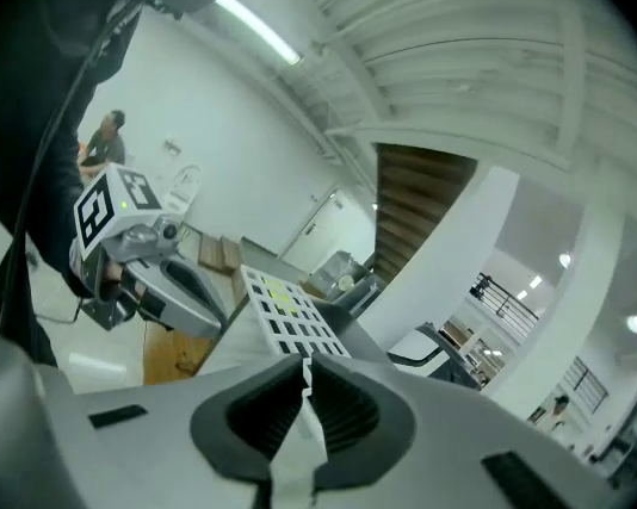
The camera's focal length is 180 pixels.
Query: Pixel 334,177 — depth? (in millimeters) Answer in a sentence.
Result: The camera is separated from pixel 334,177 by 3586 millimeters.
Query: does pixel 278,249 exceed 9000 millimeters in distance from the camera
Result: Nope
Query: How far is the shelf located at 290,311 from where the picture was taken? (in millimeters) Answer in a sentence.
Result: The distance from the camera to the shelf located at 290,311 is 293 millimeters.
